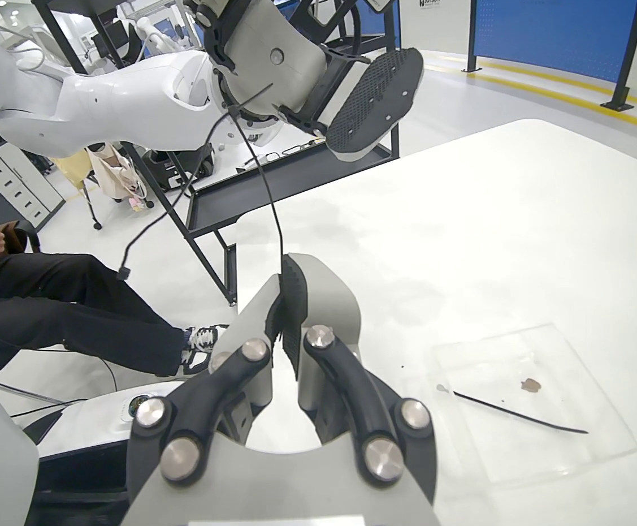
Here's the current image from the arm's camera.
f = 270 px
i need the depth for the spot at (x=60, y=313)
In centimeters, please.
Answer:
Approx. 62.9 cm.
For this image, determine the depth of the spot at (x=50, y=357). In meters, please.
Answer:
Approx. 1.073 m.
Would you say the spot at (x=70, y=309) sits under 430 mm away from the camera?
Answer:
No.
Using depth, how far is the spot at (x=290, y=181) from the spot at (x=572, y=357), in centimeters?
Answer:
Approx. 86.1 cm.
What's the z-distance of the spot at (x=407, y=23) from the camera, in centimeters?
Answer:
Approx. 231.6 cm.
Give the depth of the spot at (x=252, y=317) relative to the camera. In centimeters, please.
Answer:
Approx. 9.8 cm.
